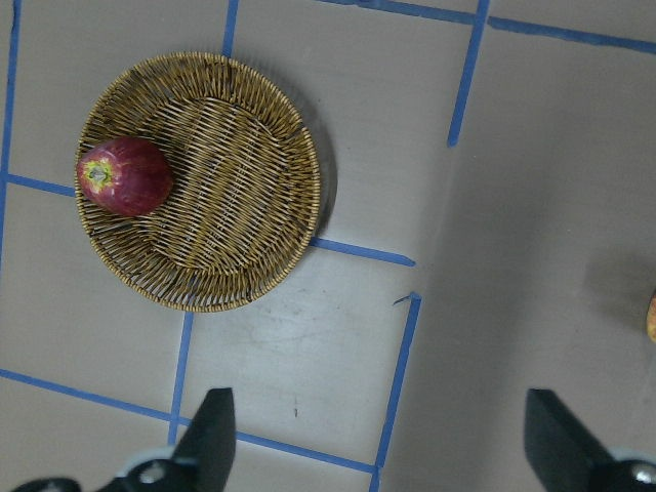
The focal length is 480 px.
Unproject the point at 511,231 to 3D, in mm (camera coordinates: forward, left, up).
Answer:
(467, -178, 16)

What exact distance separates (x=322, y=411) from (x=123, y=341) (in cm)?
23.8

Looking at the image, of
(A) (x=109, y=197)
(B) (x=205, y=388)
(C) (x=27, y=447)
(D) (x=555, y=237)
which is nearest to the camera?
(A) (x=109, y=197)

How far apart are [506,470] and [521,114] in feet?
1.200

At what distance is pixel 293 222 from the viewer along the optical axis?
480 mm

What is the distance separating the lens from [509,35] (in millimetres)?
445

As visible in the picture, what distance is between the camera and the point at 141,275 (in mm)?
494

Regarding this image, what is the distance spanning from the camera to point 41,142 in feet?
1.709

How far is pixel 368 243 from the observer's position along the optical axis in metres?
0.488

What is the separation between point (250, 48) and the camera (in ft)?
1.566

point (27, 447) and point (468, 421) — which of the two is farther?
point (27, 447)

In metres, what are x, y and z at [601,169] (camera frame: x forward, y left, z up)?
(0.449, -0.256, 0.074)

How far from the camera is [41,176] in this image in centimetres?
52.6

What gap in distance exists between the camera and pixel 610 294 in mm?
463

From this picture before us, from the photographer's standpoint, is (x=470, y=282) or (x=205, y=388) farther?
(x=205, y=388)

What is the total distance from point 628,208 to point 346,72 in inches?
11.82

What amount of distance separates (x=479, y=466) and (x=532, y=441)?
0.415 metres

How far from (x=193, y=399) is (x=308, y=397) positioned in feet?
0.435

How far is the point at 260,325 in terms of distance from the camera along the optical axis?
20.29 inches

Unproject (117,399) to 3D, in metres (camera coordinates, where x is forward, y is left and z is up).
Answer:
(0.551, 0.248, -0.176)

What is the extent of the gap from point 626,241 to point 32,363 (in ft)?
2.167

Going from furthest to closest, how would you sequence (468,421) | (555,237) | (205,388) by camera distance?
(205,388) > (468,421) > (555,237)

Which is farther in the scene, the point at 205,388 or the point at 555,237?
the point at 205,388
